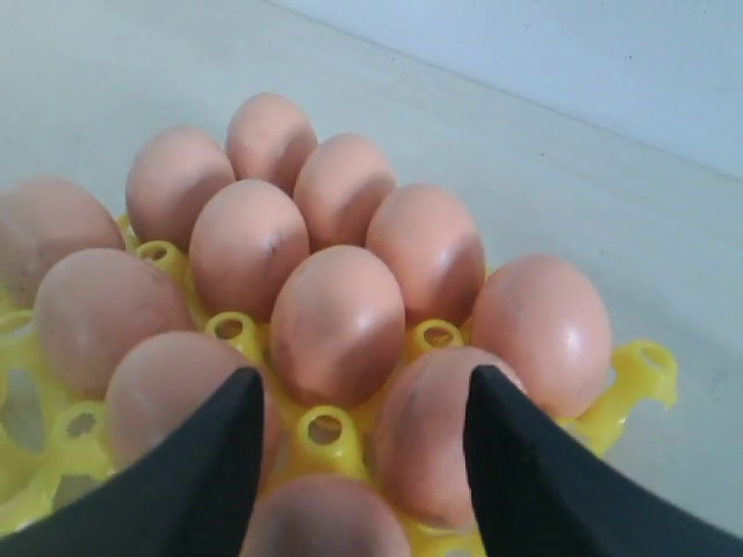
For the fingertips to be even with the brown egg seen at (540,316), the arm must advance 4.6cm.
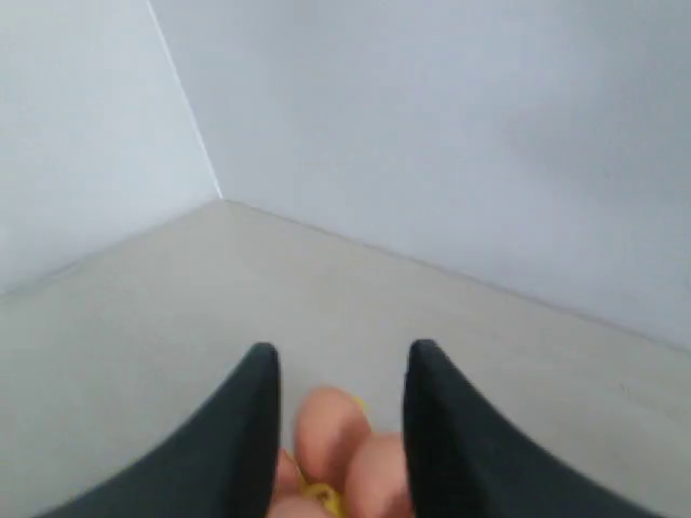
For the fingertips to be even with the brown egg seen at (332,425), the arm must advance 11.6cm.
